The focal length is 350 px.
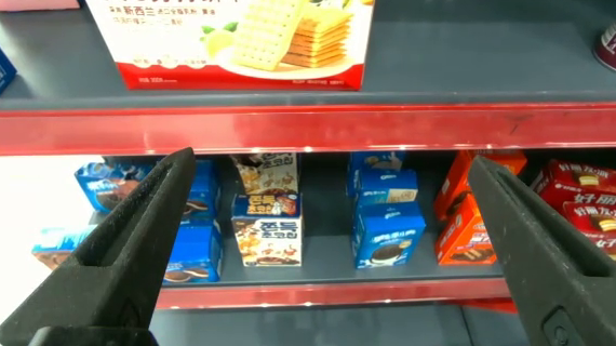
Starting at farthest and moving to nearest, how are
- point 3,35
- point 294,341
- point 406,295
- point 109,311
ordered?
point 294,341, point 406,295, point 3,35, point 109,311

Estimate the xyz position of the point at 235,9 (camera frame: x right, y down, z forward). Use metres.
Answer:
(-0.053, -0.118, 0.260)

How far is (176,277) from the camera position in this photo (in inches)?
23.29

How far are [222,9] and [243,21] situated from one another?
0.056ft

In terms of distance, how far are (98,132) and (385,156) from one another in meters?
0.44

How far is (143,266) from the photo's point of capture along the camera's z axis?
0.09m

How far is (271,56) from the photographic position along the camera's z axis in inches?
11.40

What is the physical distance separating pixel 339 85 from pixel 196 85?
0.412ft

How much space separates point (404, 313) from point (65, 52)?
88.3cm

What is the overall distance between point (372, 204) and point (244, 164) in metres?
0.23

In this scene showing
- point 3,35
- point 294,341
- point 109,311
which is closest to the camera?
point 109,311

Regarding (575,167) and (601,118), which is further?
(575,167)

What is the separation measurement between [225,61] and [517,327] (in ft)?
3.29

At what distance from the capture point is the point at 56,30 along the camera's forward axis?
369 mm

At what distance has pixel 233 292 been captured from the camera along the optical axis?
62.6 cm

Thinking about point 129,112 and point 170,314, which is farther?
point 170,314

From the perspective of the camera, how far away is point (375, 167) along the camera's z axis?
2.031ft

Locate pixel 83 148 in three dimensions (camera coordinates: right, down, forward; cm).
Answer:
(-21.0, -2.3, 32.9)

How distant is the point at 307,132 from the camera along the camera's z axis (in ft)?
1.06

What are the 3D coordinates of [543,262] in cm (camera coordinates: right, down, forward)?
(5.9, 2.3, 8.9)

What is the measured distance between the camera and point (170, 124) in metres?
0.32

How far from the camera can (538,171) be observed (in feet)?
2.30

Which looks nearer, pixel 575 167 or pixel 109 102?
pixel 109 102
